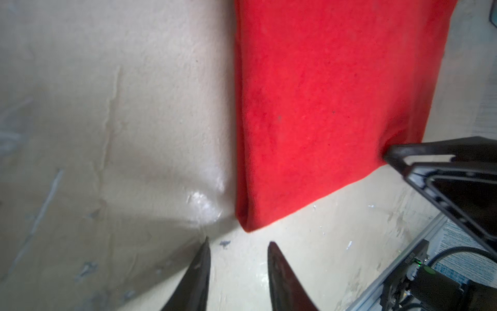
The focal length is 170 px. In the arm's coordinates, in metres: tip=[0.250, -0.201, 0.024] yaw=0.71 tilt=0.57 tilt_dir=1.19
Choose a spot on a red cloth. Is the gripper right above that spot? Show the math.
Red cloth: at (337, 65)
Going straight down, the gripper lands at: (226, 236)
Gap right in the image: about 0.071 m
Gap up in the image: about 0.095 m
Image right, in the arm's axes = (cos(yaw), sin(yaw)) = (cos(0.71), sin(0.71)) = (0.758, 0.652)
Image up, in the arm's axes = (-sin(yaw), cos(yaw)) = (-0.652, 0.758)
Move = gap right * image right + gap up * image up = 0.071 * (0.758, 0.652) + 0.095 * (-0.652, 0.758) = (-0.008, 0.118) m
Target = tip + move = (0.250, -0.201) + (-0.008, 0.118) = (0.242, -0.083) m
Distance to move = sqrt((-0.008)^2 + 0.118^2) = 0.118 m
Lined up (within 0.02 m)? 0.118 >= 0.02, so no
